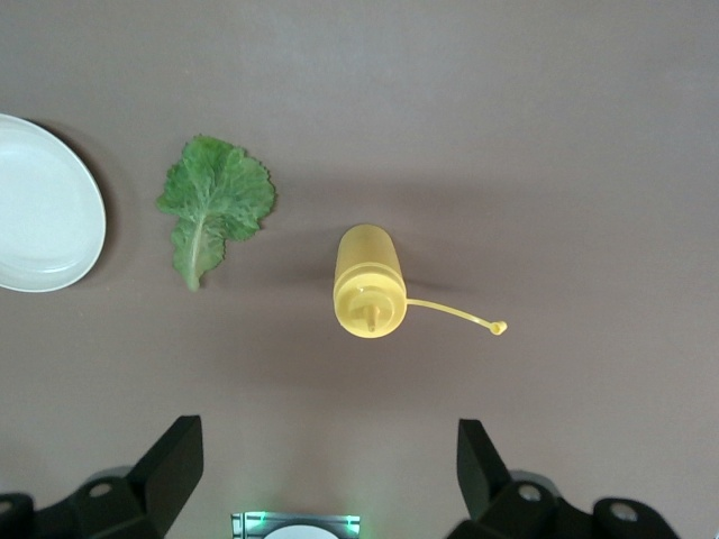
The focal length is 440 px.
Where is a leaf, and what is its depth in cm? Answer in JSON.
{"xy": [218, 190], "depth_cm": 48.1}
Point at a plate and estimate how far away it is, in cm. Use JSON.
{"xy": [51, 201], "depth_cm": 49.2}
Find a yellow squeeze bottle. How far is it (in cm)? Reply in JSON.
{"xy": [371, 291], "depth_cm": 35.9}
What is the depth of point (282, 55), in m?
0.451
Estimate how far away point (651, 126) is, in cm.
48.0
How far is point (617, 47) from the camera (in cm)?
45.3
